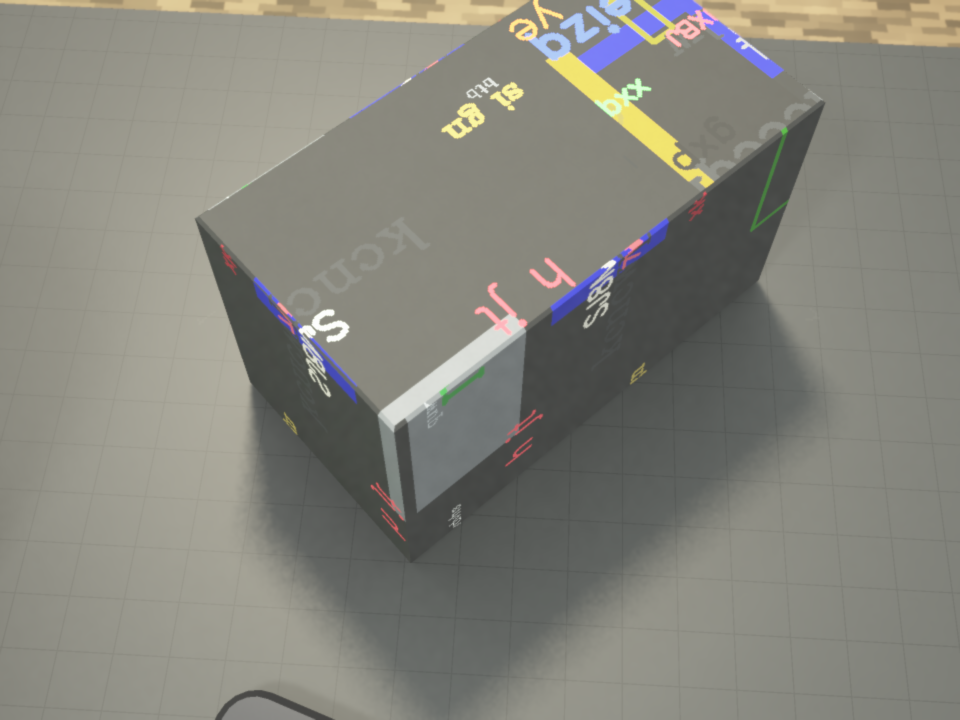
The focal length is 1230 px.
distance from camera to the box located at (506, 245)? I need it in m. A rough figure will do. about 0.26 m
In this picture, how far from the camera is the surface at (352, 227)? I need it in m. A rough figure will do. about 0.26 m
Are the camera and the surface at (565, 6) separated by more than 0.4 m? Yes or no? no
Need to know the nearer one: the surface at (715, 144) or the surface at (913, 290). the surface at (715, 144)
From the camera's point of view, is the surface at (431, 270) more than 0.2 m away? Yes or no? yes
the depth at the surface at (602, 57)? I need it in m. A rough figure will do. about 0.28 m
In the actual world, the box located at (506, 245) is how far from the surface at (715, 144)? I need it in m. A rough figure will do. about 0.05 m
